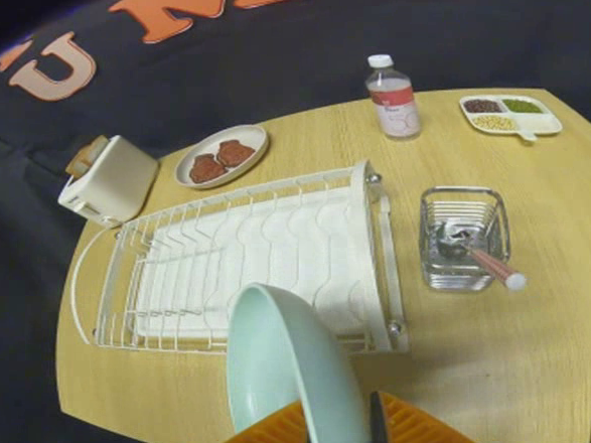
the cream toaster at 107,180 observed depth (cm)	56.0
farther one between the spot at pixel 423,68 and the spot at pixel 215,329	spot at pixel 423,68
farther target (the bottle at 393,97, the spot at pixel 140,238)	spot at pixel 140,238
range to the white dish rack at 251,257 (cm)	45.9
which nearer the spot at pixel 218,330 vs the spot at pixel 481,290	spot at pixel 481,290
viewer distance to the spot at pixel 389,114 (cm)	43.5
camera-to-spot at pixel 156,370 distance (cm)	41.4
